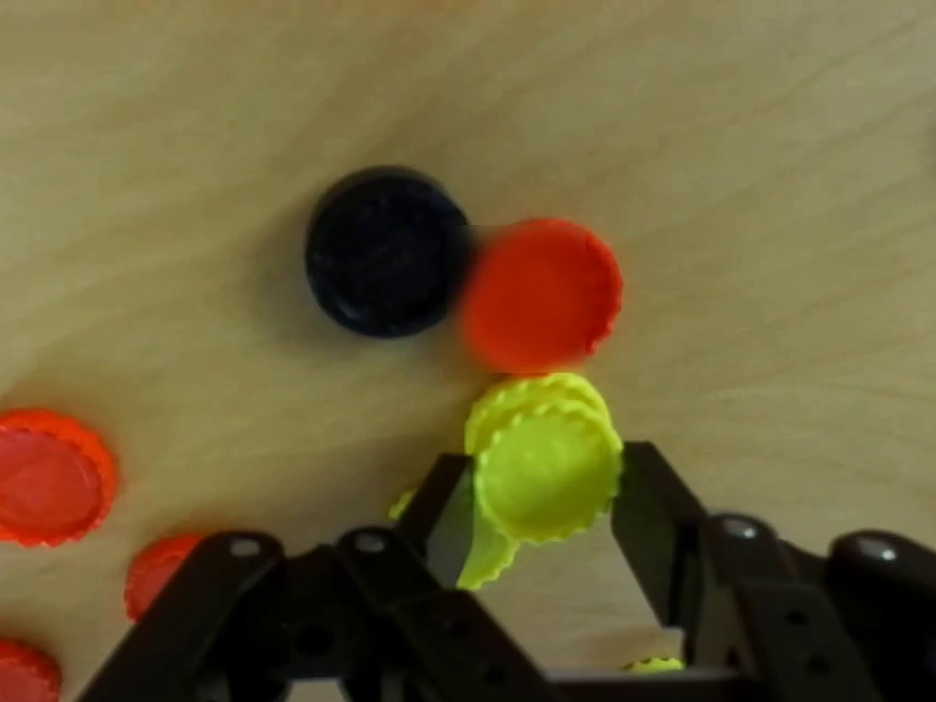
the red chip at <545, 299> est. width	0.03 meters
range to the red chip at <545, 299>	0.16 meters
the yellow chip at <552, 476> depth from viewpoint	0.17 meters
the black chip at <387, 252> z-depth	0.15 meters
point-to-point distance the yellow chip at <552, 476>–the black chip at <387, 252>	0.06 meters
